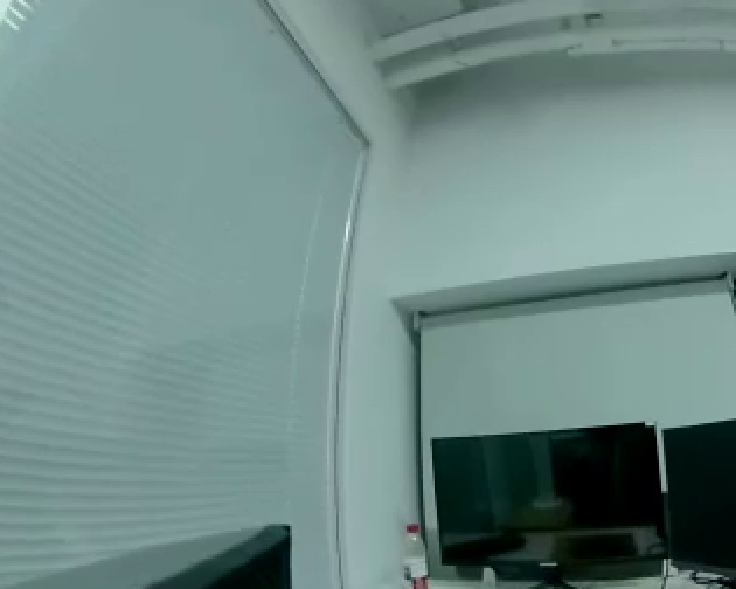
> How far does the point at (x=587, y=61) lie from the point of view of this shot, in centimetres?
150.4 centimetres
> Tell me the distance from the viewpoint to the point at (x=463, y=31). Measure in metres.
1.344 metres
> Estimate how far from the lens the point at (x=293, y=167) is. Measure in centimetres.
112.4 centimetres
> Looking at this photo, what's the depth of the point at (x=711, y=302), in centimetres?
85.7 centimetres
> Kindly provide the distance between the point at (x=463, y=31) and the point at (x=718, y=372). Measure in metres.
1.687 metres
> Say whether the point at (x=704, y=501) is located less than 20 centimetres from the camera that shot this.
no
